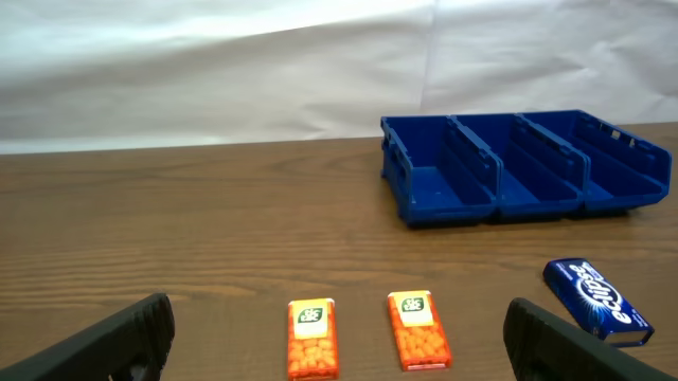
**If I push the blue pack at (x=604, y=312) from its left side, will it move toward the centre or away from the centre of the photo? Answer in JSON.**
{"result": "away from the centre"}

**To line up the gripper with the blue pack, which way, right or left, should the blue pack be moved in the camera's view? Answer in JSON.**
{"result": "left"}

